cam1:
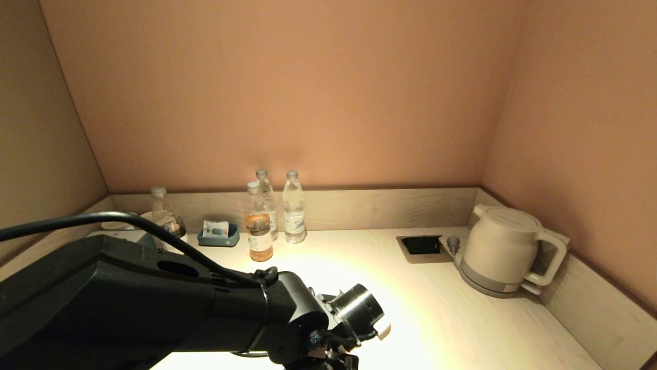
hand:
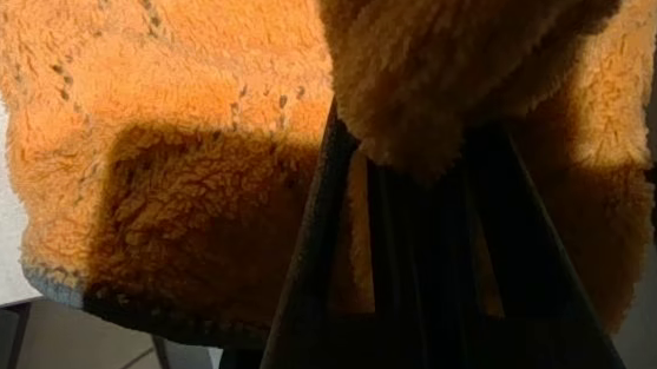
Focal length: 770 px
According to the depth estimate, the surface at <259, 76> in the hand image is 12.8 centimetres from the camera.
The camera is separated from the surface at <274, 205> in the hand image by 13.0 centimetres.
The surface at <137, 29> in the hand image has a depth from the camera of 12.6 centimetres.
